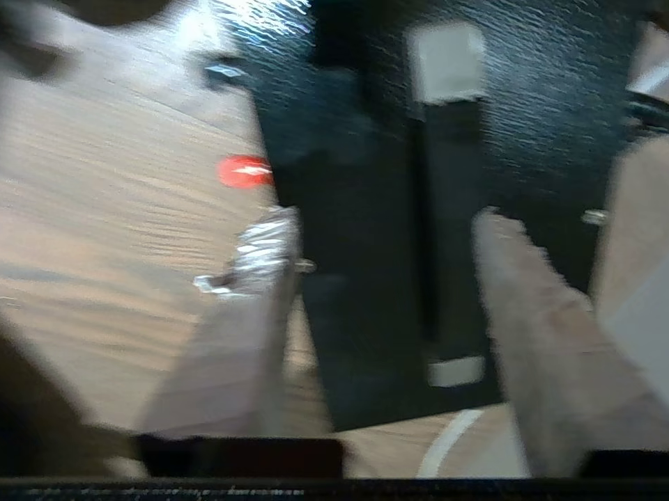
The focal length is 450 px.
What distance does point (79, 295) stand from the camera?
0.38 meters

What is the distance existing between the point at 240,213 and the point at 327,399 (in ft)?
0.54

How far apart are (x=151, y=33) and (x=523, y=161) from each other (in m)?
0.25

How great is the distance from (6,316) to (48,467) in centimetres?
20.1

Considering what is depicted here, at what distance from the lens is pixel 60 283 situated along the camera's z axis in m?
0.38

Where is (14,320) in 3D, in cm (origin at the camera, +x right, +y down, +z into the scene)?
(-27.3, 6.0, 39.2)

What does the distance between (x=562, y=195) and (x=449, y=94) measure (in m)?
0.08

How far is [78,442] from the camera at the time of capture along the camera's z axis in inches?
18.83

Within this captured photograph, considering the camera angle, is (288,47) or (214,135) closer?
(288,47)

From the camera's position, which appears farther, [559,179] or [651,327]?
[651,327]

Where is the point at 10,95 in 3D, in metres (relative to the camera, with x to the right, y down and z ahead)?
(-0.215, -0.103, 0.305)

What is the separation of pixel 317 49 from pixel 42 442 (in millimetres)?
506

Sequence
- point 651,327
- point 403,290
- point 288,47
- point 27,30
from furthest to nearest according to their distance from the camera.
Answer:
point 651,327
point 27,30
point 403,290
point 288,47

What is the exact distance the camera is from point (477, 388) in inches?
10.66

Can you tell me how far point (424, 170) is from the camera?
0.20m

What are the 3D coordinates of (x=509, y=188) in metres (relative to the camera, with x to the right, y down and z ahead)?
(0.080, -0.028, 0.204)

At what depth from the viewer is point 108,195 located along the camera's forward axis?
1.125ft

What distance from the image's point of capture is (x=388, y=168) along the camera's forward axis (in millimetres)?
200

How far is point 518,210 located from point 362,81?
9.5 cm

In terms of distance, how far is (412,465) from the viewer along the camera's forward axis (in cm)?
52.3

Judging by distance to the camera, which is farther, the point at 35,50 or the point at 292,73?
the point at 35,50

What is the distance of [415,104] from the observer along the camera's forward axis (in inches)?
7.26

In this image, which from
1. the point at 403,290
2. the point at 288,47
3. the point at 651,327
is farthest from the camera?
the point at 651,327
